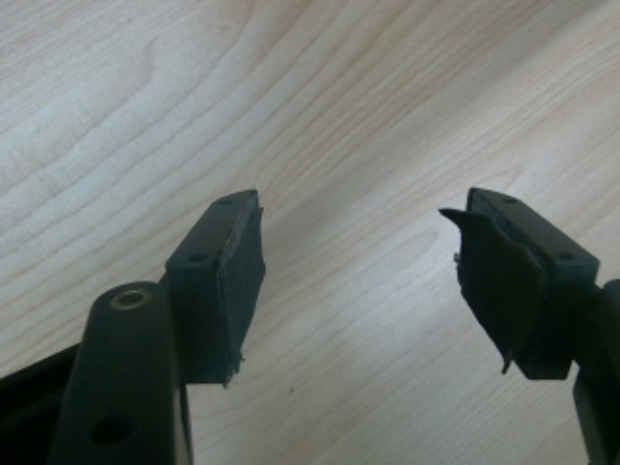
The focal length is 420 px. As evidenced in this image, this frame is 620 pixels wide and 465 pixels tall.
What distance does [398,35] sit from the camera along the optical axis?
0.591ft

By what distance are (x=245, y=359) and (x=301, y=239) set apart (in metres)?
0.054

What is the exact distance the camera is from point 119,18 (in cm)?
17.3

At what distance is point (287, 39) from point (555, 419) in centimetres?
20.3

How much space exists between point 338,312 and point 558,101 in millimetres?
138

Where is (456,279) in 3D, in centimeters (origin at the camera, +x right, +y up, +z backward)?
(6.4, -2.1, -17.9)

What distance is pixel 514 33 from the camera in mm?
184

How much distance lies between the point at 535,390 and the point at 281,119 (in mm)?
162

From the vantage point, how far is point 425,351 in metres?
0.177

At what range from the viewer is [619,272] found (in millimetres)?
185

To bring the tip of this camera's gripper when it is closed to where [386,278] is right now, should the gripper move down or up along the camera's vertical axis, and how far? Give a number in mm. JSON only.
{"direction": "down", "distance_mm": 24}

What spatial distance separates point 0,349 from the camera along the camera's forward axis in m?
0.166

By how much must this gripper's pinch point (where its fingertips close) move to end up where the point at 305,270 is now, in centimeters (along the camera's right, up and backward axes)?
(-1.3, -2.0, -6.7)

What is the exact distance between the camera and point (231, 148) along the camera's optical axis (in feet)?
0.572

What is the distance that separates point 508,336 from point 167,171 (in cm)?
13.9

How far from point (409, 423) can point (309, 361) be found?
0.051 meters

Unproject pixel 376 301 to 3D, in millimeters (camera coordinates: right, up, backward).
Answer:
(28, -29, -176)

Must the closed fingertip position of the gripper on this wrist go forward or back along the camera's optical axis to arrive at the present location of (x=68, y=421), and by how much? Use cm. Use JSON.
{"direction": "back", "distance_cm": 5.5}

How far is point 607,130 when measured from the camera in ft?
0.610

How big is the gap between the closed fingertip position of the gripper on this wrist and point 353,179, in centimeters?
7.2

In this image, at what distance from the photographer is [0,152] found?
0.553 feet

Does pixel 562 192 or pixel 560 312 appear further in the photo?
pixel 562 192

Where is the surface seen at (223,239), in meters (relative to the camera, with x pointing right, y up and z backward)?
(-0.017, -0.001, -0.087)

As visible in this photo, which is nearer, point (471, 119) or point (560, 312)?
point (560, 312)
